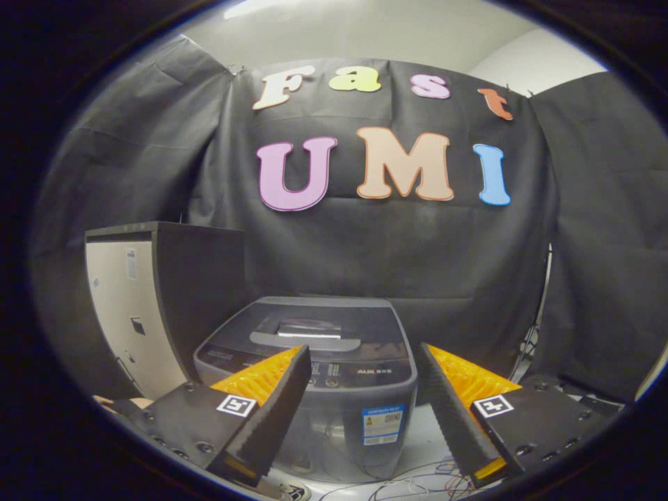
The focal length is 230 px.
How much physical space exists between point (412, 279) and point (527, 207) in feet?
1.91

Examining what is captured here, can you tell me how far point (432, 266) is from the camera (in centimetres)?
69.8

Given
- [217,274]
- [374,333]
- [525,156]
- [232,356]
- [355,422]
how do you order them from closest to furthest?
[355,422]
[232,356]
[374,333]
[217,274]
[525,156]

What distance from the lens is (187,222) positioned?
77.9 cm

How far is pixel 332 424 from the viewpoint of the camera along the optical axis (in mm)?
244

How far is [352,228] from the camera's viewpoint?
0.73 meters

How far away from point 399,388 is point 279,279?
2.037ft

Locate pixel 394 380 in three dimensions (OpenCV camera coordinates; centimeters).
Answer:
(7.5, 20.7, 25.9)

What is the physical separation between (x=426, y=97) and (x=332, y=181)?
0.59 metres

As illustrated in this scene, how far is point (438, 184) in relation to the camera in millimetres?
670

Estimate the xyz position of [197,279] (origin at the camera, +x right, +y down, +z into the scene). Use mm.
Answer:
(-256, 56, 365)

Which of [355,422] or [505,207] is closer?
[355,422]

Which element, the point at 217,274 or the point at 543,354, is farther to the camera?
the point at 543,354

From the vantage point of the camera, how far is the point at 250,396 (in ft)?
0.25

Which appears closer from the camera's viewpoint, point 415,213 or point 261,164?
point 415,213

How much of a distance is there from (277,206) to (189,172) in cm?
42.7

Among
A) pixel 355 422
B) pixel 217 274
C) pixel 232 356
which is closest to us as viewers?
pixel 355 422

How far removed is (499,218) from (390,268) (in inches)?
18.44

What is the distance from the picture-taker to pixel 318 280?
0.76 m

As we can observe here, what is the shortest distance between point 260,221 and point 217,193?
0.795 feet

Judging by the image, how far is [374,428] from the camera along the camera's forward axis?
0.25 m

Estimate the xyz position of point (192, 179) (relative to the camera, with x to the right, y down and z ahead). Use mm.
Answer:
(-588, -326, 753)

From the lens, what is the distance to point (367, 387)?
251 mm
